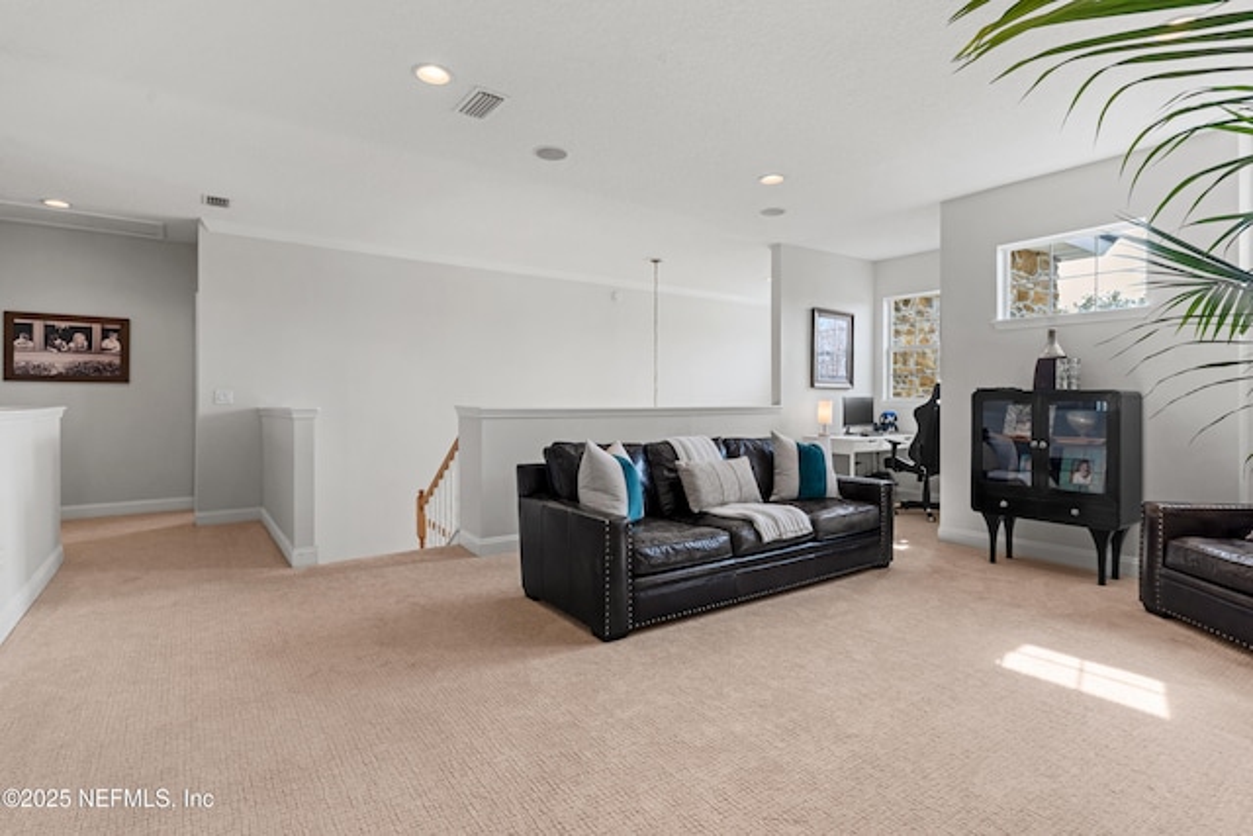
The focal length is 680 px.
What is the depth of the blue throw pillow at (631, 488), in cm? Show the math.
Opposite edges: (618, 447), (640, 520)
Actual size ≈ 40.6 cm
Size in the image = √((640 − 618)² + (520 − 447)²) = 76 px
Depth = focal length × actual size ÷ size in the image = 680 × 40.6 ÷ 76 = 363.3 cm
